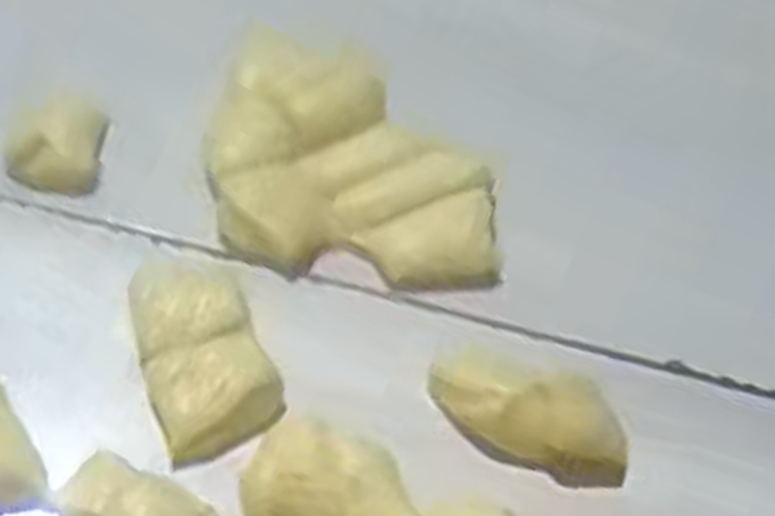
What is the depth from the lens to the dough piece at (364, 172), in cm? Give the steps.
Opposite edges: (207, 172), (493, 173)
Actual size across the line of sight ≈ 12.4 cm
Size in pixels = √((493 − 207)² + (173 − 172)²) = 286 px
Focal length ≈ 1210 px
Depth = focal length × actual size ÷ size in pixels = 1210 × 12.4 ÷ 286 = 52.5 cm
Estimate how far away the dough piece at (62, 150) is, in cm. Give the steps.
Opposite edges: (3, 143), (103, 143)
Actual size across the line of sight ≈ 4.3 cm
Size in pixels = 103 − 3 = 100 px
Depth = focal length × actual size ÷ size in pixels = 1210 × 4.3 ÷ 100 = 52.0 cm
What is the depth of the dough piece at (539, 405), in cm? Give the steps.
Opposite edges: (428, 384), (626, 435)
Actual size across the line of sight ≈ 7.9 cm
Size in pixels = √((626 − 428)² + (435 − 384)²) = 204 px
Depth = focal length × actual size ÷ size in pixels = 1210 × 7.9 ÷ 204 = 46.9 cm
